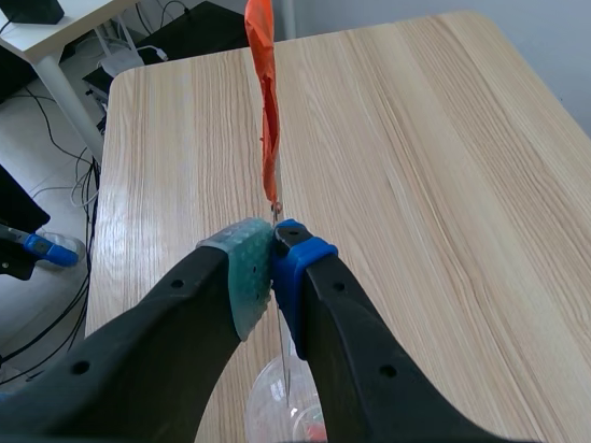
Measured from the camera, is the spot at pixel (398, 415) farther than the spot at pixel (456, 99)? (Y/N)

N

Hey, which is nearer the camera, the spot at pixel (540, 432) or the spot at pixel (352, 63)?

The spot at pixel (540, 432)

Okay, the spot at pixel (14, 334) versus the spot at pixel (320, 123): which one's closer to the camera?

The spot at pixel (320, 123)

